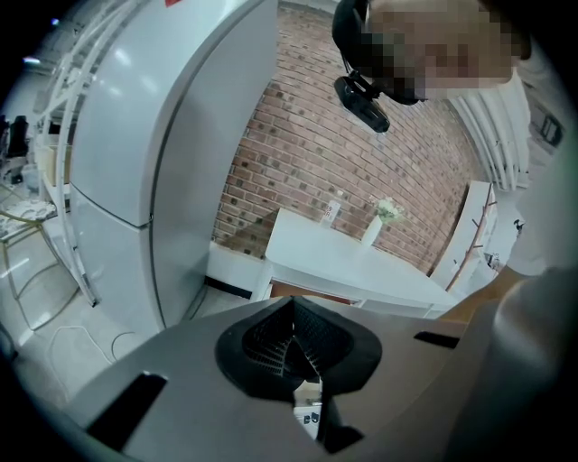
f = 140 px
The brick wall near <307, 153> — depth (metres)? 0.71 metres
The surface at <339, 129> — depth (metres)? 0.67 metres
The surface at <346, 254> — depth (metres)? 0.47 metres
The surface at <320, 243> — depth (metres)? 0.46 metres
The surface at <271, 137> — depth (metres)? 0.67 metres
